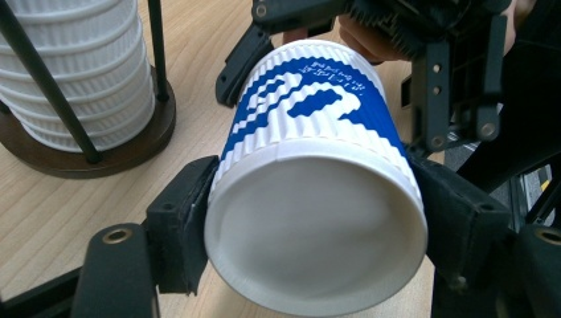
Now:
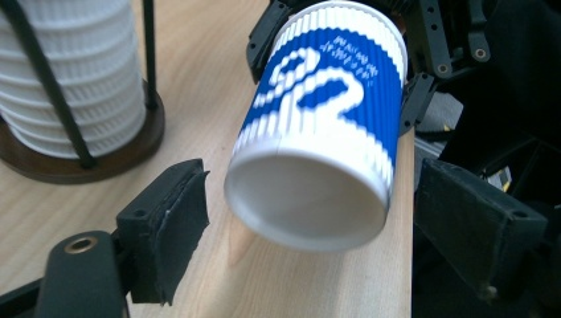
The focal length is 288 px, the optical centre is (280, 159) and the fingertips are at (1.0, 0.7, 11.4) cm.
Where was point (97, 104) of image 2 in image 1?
[98, 98]
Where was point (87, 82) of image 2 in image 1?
[86, 76]
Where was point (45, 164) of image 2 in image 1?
[52, 159]
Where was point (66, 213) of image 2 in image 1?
[72, 209]
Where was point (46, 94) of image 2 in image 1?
[41, 90]
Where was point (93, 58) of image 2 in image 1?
[90, 51]
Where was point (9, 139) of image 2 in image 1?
[19, 131]
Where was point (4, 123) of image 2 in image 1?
[12, 115]
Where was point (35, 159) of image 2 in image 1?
[42, 153]
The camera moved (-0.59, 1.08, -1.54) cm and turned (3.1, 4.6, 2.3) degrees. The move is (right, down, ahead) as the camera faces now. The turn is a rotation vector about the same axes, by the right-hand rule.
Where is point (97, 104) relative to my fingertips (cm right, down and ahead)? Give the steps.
Same point in image 1: (98, 98)
Lens distortion: small
With the camera's turn undone = (98, 98) rotated by (-3.1, -4.6, -2.3) degrees = (64, 119)
Disparity in x = 64 - 97 = -33 px
Pixels from centre = 64 - 280 = -216 px
Depth = (focal length * move right - pixels from centre * move ahead) / disparity = (288 * (-0.59) - (-216) * (-1.54)) / (-33) = (-169.92 - 332.64) / (-33) = -502.56 / (-33) = 15.2 cm
Right of the camera = (x - centre x) * depth / focal length = (97 - 280) * 15.2 / 288 = -9.7 cm
Down from the camera = (y - centre y) * depth / focal length = (104 - 159) * 15.2 / 288 = -2.9 cm
Offset = (right, down, depth) - fingertips = (-9.7, -2.9, 15.2) - (1.0, 0.7, 11.4) = (-10.7, -3.6, 3.8) cm
Would the fingertips close on that exact spot? no
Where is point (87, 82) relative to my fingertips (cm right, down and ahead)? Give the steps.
Same point in image 1: (86, 76)
Lens distortion: small
With the camera's turn undone = (86, 76) rotated by (-3.1, -4.6, -2.3) degrees = (50, 97)
Disparity in x = 50 - 87 = -37 px
Pixels from centre = 50 - 280 = -230 px
Depth = (focal length * move right - pixels from centre * move ahead) / disparity = (288 * (-0.59) - (-230) * (-1.54)) / (-37) = (-169.92 - 354.2) / (-37) = -524.12 / (-37) = 14.2 cm
Right of the camera = (x - centre x) * depth / focal length = (87 - 280) * 14.2 / 288 = -9.5 cm
Down from the camera = (y - centre y) * depth / focal length = (82 - 159) * 14.2 / 288 = -3.8 cm
Offset = (right, down, depth) - fingertips = (-9.5, -3.8, 14.2) - (1.0, 0.7, 11.4) = (-10.5, -4.5, 2.8) cm
Would the fingertips close on that exact spot? no
